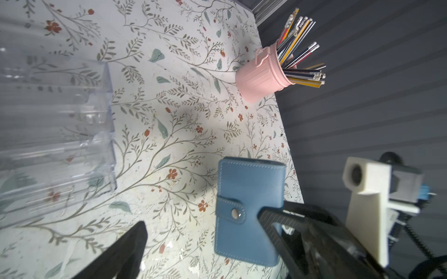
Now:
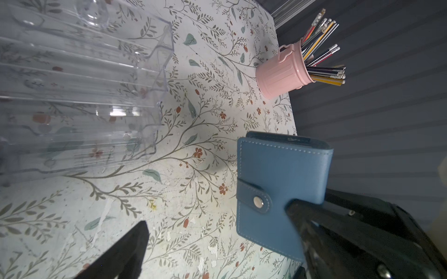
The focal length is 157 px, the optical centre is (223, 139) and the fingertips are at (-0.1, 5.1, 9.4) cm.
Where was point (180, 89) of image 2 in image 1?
[148, 111]
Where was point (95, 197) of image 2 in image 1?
[55, 242]
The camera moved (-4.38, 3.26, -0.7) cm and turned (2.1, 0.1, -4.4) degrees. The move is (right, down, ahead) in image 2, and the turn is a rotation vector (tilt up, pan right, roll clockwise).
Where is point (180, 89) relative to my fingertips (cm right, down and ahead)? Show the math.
In image 1: (148, 111)
Lens distortion: small
With the camera's turn undone = (148, 111) rotated by (-2.1, -0.1, 4.4) degrees = (150, 111)
Disparity in x = 150 − 180 = -30 px
Pixels from centre = 150 − 223 = -73 px
Depth = (focal length × move right − pixels from centre × move ahead) ÷ disparity = (157 × (-4.38) − (-73) × (-0.7)) ÷ (-30) = (-687.66 − 51.1) ÷ (-30) = -738.76 ÷ (-30) = 24.6 cm
Right of the camera ≈ -6.8 cm
Down from the camera ≈ -7.3 cm
Offset = (right, down, depth) − fingertips = (-6.8, -7.3, 24.6) − (-0.1, 5.1, 9.4) = (-6.7, -12.4, 15.2) cm
Between the fingers? no
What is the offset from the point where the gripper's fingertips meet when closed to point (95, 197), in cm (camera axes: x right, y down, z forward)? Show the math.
In image 1: (55, 242)
Lens distortion: small
With the camera's turn undone = (55, 242) rotated by (-2.1, -0.1, 4.4) degrees = (43, 237)
Disparity in x = 43 − 95 = -52 px
Pixels from centre = 43 − 223 = -180 px
Depth = (focal length × move right − pixels from centre × move ahead) ÷ disparity = (157 × (-4.38) − (-180) × (-0.7)) ÷ (-52) = (-687.66 − 126) ÷ (-52) = -813.66 ÷ (-52) = 15.6 cm
Right of the camera ≈ -12.8 cm
Down from the camera ≈ 5.4 cm
Offset = (right, down, depth) − fingertips = (-12.8, 5.4, 15.6) − (-0.1, 5.1, 9.4) = (-12.7, 0.3, 6.2) cm
Between the fingers? no
